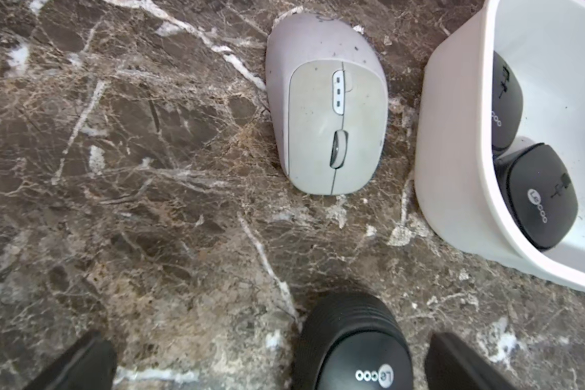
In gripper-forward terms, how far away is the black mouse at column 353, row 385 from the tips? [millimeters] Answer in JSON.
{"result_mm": 32}
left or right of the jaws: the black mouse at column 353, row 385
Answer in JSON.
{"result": "right"}
